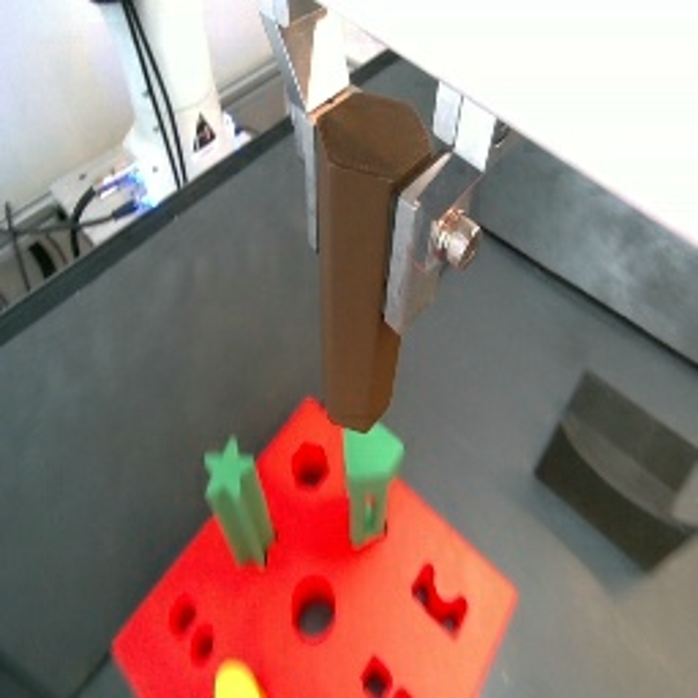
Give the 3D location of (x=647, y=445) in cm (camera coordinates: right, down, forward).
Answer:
(31.7, 7.3, 43.6)

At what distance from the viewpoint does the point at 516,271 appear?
59.4 cm

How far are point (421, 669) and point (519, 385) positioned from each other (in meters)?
0.279

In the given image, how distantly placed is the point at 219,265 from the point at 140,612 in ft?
0.779

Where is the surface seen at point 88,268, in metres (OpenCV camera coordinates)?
(-0.214, -0.053, 0.359)

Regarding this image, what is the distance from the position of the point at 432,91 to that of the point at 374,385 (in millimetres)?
492

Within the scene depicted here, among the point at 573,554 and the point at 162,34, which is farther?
the point at 162,34

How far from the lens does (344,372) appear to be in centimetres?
17.4

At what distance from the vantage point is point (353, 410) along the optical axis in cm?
18.5

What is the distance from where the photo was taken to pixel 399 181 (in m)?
0.115

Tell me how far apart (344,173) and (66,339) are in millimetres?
323

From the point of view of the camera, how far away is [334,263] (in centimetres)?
14.2

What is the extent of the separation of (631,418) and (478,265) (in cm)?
24.0

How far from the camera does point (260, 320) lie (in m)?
0.442

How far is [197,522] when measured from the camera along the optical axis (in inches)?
15.98

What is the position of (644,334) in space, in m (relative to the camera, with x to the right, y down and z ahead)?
(0.384, -0.017, 0.534)

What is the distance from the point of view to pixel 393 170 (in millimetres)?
116

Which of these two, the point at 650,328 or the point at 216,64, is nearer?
the point at 650,328

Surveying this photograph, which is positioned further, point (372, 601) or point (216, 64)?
point (216, 64)

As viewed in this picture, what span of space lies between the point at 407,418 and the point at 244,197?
250mm

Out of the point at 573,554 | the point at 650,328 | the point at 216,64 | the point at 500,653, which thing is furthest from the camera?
the point at 216,64

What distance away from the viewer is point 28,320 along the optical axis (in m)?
0.332

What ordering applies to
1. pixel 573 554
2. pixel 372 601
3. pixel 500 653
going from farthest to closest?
1. pixel 573 554
2. pixel 500 653
3. pixel 372 601
